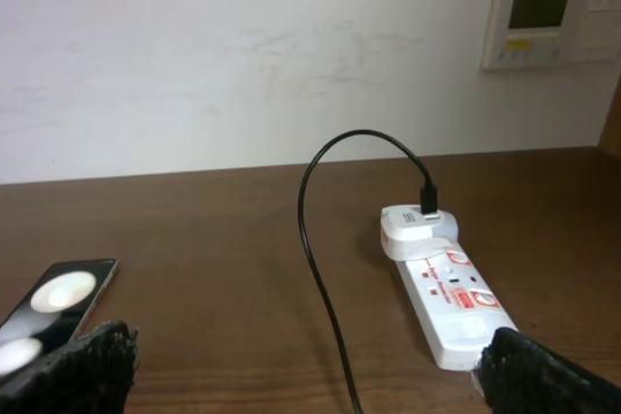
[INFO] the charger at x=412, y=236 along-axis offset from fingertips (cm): 23.1
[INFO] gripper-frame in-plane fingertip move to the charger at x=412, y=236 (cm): right 9.0, down 9.7
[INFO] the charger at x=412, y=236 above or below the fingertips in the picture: above
